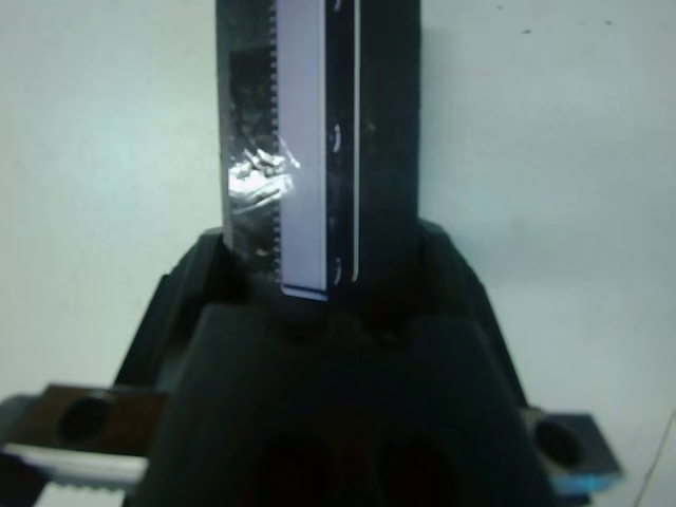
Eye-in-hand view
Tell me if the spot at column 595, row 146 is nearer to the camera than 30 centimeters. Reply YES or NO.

YES

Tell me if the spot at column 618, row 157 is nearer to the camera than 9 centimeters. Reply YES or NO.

NO

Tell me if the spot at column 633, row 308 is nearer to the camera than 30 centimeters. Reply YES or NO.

YES

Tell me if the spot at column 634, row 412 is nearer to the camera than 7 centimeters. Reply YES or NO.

NO

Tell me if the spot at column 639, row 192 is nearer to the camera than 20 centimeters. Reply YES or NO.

YES

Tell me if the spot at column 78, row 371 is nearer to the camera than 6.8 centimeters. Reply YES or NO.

NO

